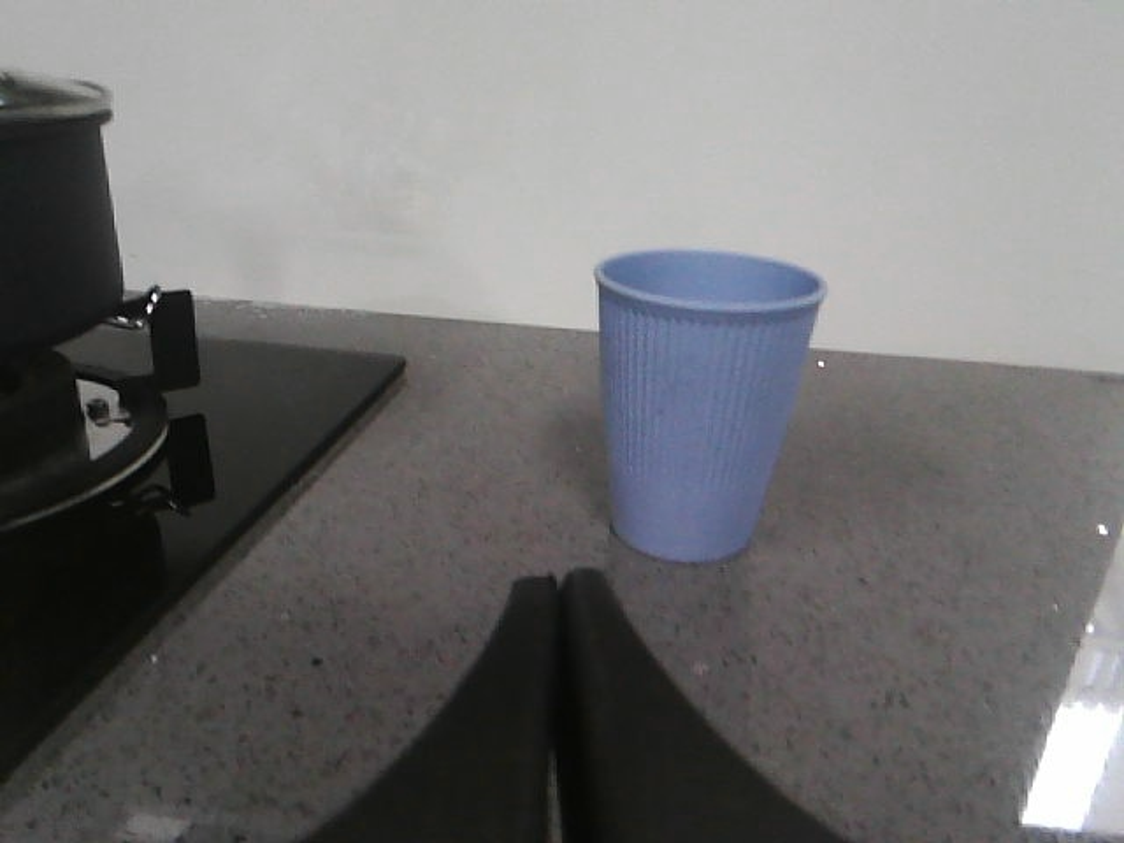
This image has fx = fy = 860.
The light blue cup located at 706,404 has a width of 66 millimeters.
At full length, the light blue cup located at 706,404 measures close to 122 millimeters.
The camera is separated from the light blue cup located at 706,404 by 288 millimeters.
